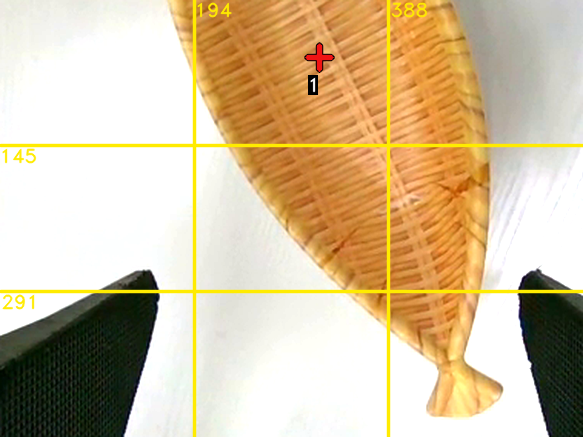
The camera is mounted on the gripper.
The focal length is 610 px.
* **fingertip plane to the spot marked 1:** 13.1 cm
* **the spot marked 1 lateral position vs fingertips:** left: 0.9 cm
